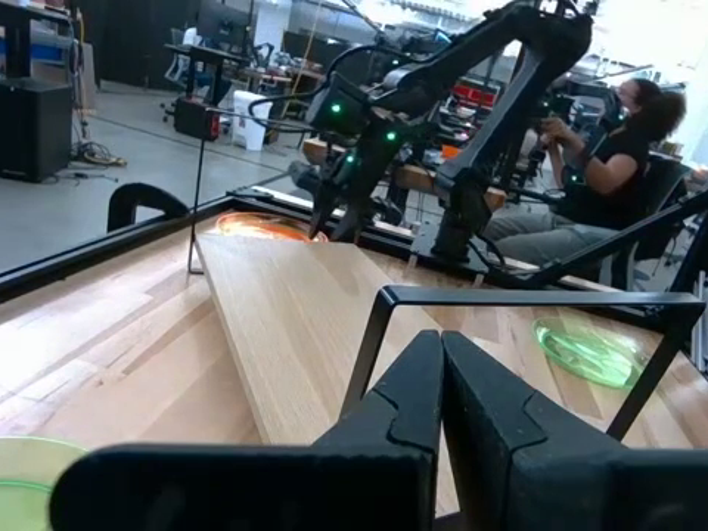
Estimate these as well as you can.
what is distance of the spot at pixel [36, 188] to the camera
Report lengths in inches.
116.2
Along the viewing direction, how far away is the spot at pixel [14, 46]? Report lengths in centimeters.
322.3
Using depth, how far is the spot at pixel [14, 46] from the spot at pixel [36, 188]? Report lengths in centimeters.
101.2
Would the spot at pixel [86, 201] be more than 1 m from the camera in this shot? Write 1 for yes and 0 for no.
1
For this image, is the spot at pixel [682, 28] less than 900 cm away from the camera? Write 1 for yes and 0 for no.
1
